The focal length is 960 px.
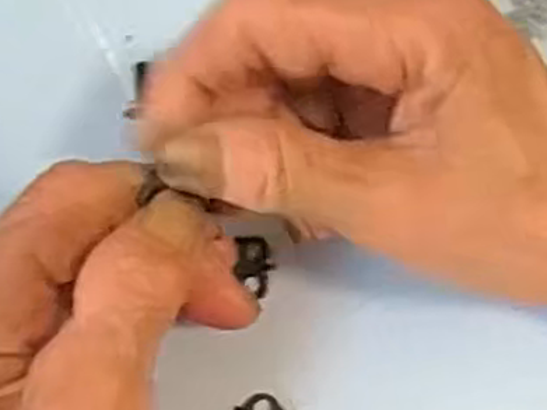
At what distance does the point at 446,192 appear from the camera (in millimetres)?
208

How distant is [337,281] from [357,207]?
65 millimetres

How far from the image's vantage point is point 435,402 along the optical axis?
0.866ft

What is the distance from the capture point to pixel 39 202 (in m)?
0.225

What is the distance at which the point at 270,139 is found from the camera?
21.5 centimetres

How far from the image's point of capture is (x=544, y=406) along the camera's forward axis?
262 mm

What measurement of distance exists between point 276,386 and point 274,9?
0.360ft

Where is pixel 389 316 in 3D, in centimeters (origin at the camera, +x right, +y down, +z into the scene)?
(3.3, 3.1, 26.9)

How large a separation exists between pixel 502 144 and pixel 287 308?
3.71 inches

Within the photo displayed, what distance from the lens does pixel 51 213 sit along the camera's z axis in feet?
0.733

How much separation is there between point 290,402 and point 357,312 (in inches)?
1.20

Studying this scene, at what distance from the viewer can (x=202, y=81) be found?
0.720 ft

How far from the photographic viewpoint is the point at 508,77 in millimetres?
207

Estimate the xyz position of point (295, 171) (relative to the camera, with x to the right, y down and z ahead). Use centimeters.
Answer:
(0.5, -0.8, 21.4)

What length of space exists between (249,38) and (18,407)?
0.305ft

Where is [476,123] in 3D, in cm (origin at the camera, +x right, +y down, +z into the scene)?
(4.4, -1.8, 20.5)

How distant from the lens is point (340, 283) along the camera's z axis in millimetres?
275
